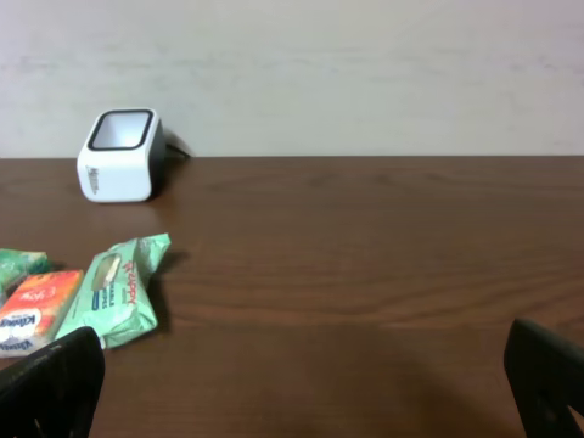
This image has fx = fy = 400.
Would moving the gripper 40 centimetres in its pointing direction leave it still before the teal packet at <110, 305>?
No
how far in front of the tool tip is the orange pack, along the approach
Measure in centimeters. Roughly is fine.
15 centimetres
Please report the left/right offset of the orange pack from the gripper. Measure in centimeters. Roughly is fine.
Left by 20 centimetres
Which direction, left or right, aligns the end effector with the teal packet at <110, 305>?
Left
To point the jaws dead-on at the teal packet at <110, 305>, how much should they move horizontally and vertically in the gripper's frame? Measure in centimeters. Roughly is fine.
Left by 14 centimetres, down by 11 centimetres
